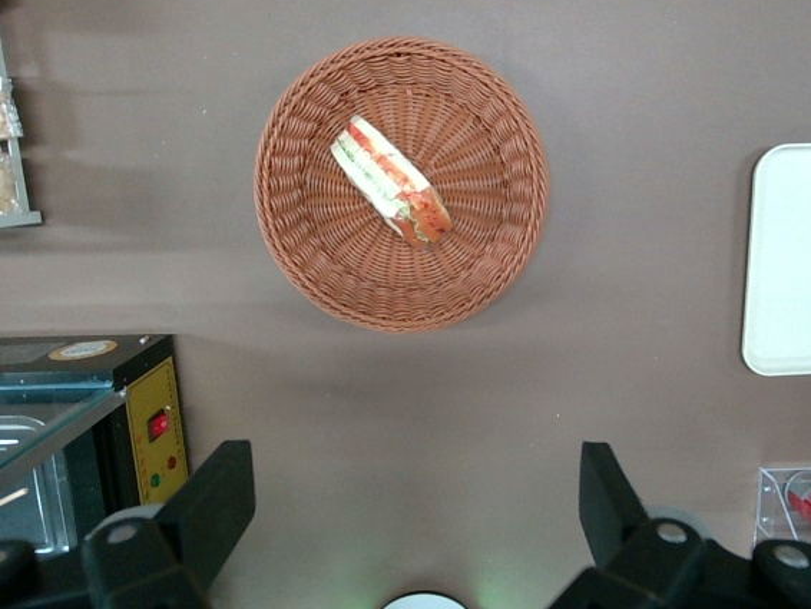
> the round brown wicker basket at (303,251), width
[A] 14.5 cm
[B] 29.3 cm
B
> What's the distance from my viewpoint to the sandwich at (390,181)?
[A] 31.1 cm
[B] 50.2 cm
B
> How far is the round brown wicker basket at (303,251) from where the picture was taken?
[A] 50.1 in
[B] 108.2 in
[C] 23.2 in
C
